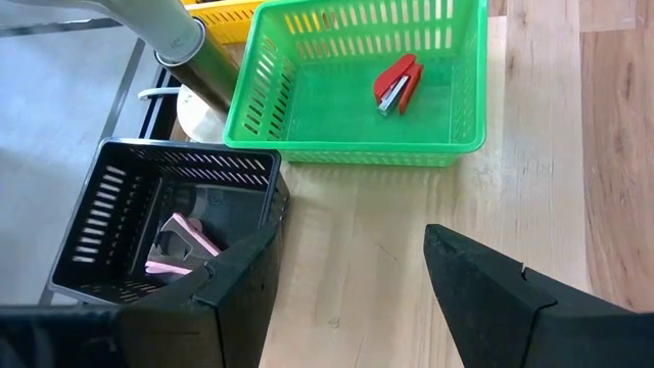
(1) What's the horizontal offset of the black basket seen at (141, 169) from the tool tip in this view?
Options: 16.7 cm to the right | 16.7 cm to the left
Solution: 16.7 cm to the left
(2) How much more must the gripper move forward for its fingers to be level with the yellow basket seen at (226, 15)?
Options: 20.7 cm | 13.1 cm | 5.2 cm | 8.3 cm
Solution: 20.7 cm
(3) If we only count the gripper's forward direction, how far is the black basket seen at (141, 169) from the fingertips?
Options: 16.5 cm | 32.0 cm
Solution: 16.5 cm
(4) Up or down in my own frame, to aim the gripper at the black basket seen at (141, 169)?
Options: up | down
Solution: down
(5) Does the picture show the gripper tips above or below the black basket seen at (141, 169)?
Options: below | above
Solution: below
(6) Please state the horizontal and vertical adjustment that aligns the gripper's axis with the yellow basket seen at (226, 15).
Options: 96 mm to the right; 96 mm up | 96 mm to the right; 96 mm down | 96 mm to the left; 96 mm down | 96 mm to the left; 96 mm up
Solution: 96 mm to the left; 96 mm up
